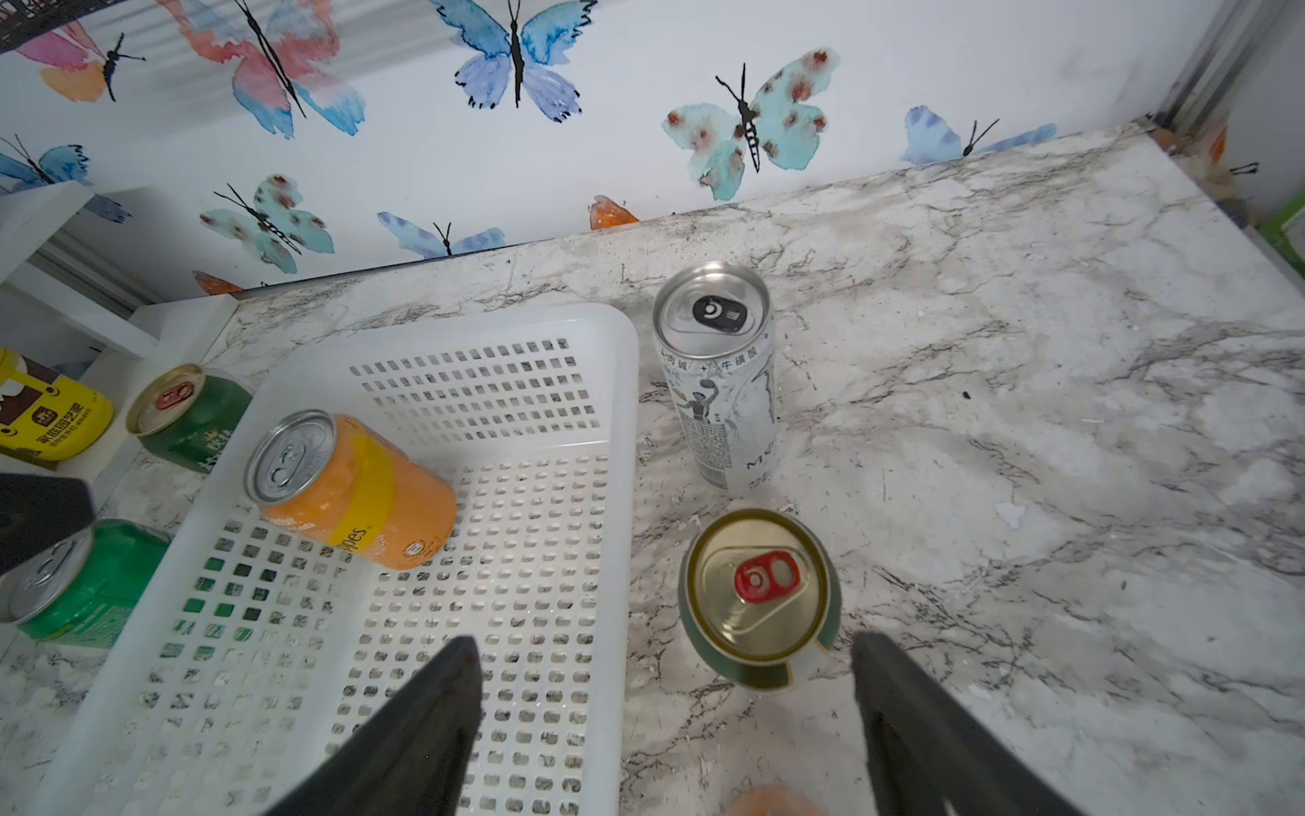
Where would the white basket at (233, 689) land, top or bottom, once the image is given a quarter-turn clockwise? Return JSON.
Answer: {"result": "top"}
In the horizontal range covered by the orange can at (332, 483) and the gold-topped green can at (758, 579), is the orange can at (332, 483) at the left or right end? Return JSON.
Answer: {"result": "left"}
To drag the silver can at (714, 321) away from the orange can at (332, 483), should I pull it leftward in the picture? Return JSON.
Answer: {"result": "no"}
